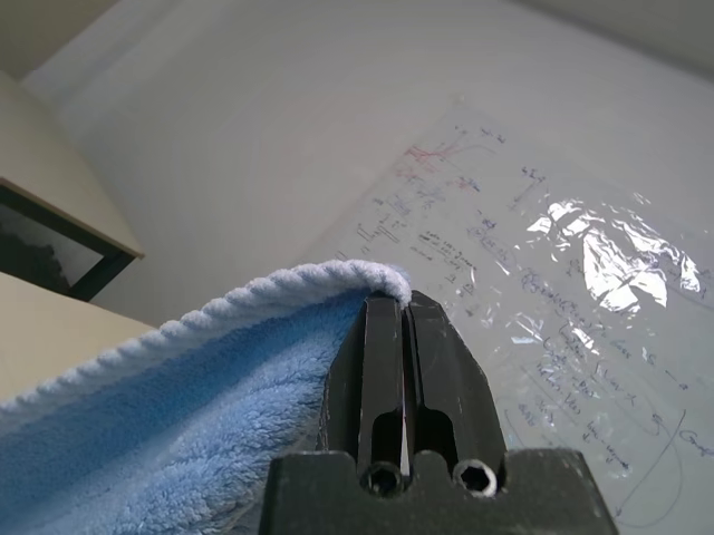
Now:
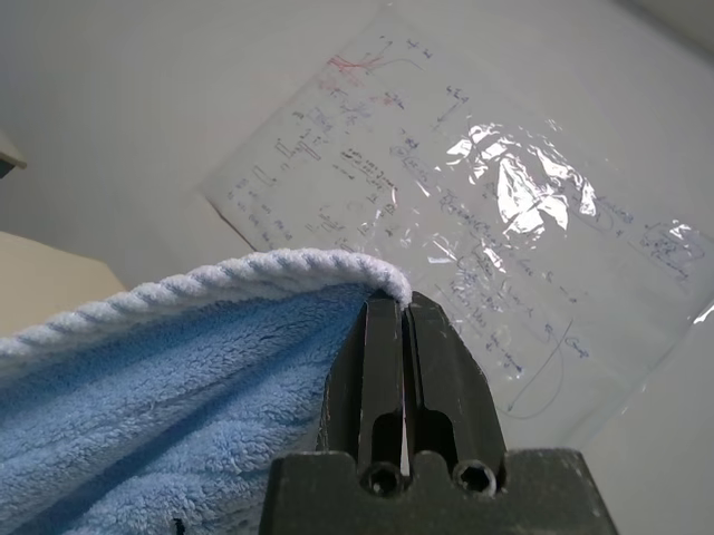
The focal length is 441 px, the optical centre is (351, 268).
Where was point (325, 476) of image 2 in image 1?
on the gripper
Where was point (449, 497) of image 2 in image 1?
on the gripper
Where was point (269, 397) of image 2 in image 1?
hidden
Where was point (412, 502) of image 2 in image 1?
on the gripper
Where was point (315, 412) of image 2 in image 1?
hidden
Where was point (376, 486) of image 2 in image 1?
on the gripper
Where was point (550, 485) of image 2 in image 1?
on the gripper
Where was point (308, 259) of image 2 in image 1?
moved
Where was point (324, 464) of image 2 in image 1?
on the gripper
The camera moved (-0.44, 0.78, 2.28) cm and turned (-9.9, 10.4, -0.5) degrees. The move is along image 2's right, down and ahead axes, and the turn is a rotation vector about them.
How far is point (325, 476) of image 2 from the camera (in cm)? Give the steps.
Match in image 1: it moves with the camera, so can't triangulate
Depth ~ 6.4 cm
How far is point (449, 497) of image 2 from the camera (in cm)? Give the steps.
Match in image 1: it moves with the camera, so can't triangulate
Depth ~ 6.2 cm
